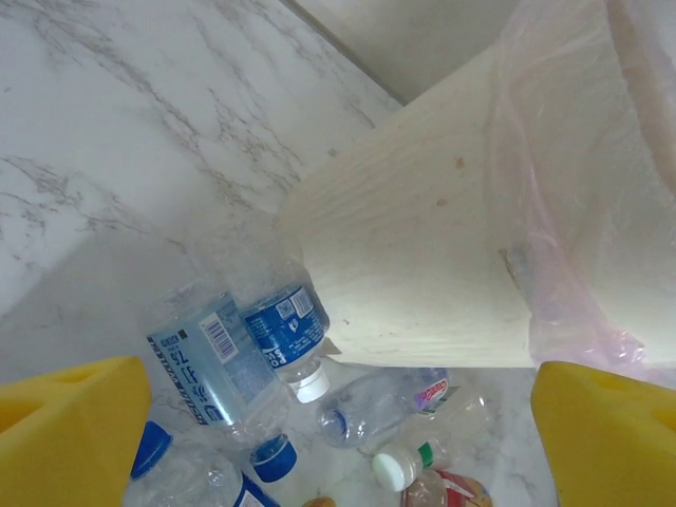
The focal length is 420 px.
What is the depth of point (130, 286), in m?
0.30
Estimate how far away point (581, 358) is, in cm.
22.9
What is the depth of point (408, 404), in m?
0.41
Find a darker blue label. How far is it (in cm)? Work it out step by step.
Location: (285, 324)
Endpoints: (270, 298), (304, 354)
Size in pixels = sqrt((304 - 270)**2 + (354 - 298)**2) = 66 px
Real size ~ 5.1 cm
Distance from the camera = focal length * real size / size in pixels = 420 * 5.1 / 66 = 32.5 cm
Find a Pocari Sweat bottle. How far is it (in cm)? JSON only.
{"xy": [233, 393], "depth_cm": 27.7}
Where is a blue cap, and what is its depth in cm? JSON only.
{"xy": [155, 440], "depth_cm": 25.9}
